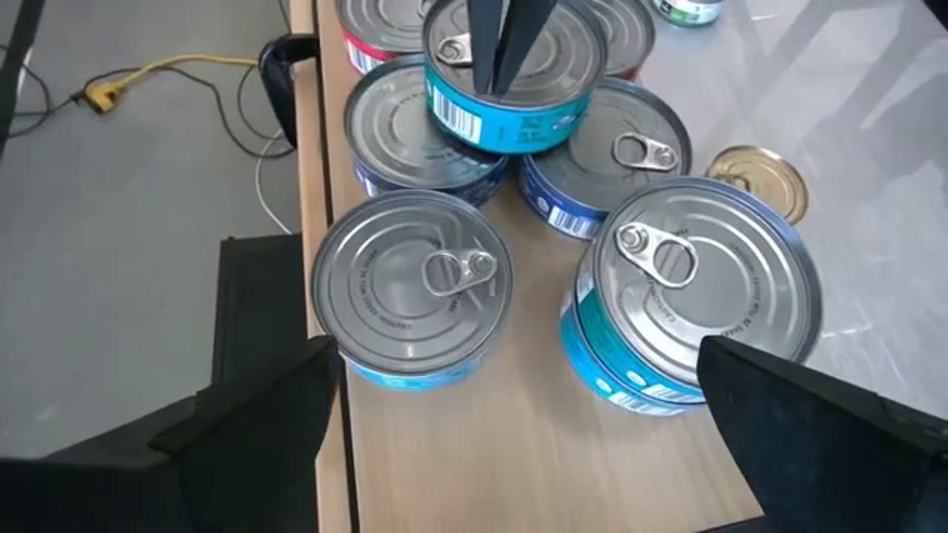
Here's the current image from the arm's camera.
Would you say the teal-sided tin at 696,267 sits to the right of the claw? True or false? true
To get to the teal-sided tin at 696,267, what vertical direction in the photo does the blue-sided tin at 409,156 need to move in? down
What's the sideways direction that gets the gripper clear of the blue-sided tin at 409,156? right
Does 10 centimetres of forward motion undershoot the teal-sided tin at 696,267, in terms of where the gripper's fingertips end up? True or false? false
